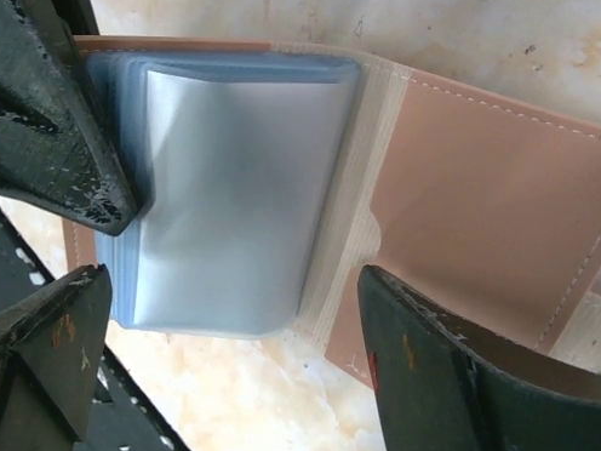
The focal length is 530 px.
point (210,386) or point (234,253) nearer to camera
Point (234,253).
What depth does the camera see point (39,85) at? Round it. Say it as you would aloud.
Eleven centimetres.
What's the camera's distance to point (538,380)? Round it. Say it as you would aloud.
Eight centimetres.
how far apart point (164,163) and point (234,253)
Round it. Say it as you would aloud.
Four centimetres.
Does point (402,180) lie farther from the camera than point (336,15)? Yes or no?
No.
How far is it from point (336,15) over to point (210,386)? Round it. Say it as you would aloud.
Fifteen centimetres.
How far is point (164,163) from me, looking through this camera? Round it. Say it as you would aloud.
Fourteen centimetres.
